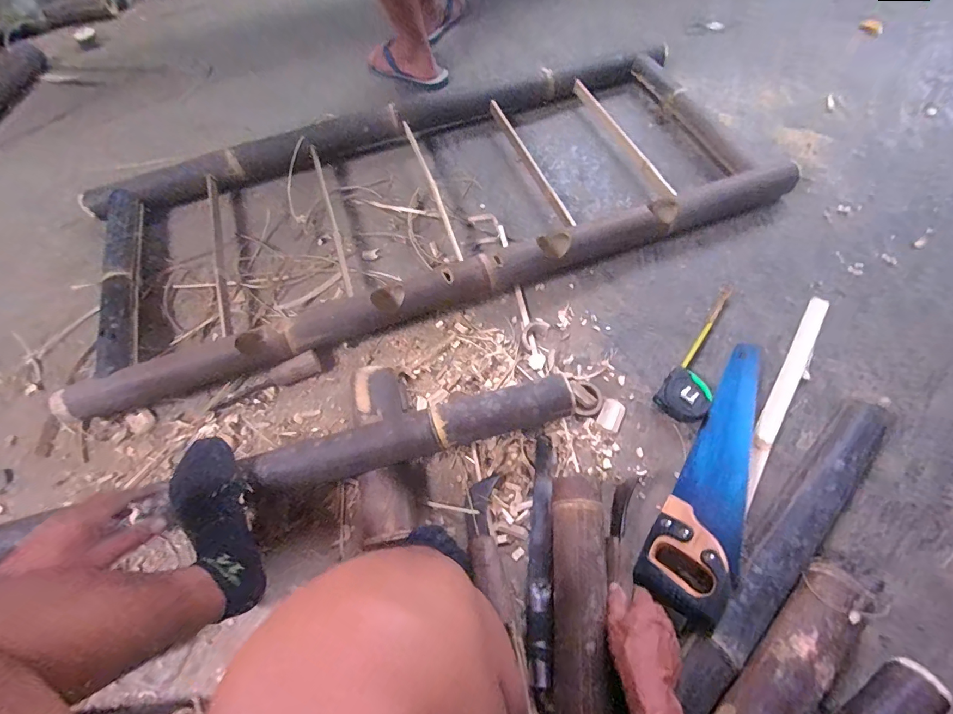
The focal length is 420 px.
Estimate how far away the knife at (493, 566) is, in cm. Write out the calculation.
Edges: (489, 476), (512, 638)
Actual span across the line of sight ≈ 23.5 cm
Span in the image = √((512 − 489)² + (638 − 476)²) = 164 px
Distance from the camera = focal length × actual span / span in the image = 420 × 23.5 / 164 = 60.2 cm
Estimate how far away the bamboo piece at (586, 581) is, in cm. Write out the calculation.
Edges: (581, 475), (583, 713)
Actual span across the line of sight ≈ 29.9 cm
Span in the image = √((583 − 581)² + (713 − 475)²) = 238 px
Distance from the camera = focal length × actual span / span in the image = 420 × 29.9 / 238 = 52.8 cm
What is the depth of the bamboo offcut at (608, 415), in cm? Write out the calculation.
Edges: (618, 400), (604, 429)
Actual span across the line of sight ≈ 5.6 cm
Span in the image = √((618 − 604)² + (429 − 400)²) = 32 px
Distance from the camera = focal length × actual span / span in the image = 420 × 5.6 / 32 = 73.5 cm
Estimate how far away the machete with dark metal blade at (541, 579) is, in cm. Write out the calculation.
Edges: (541, 434), (538, 694)
Actual span across the line of sight ≈ 37.9 cm
Span in the image = √((541 − 538)² + (694 − 434)²) = 260 px
Distance from the camera = focal length × actual span / span in the image = 420 × 37.9 / 260 = 61.2 cm
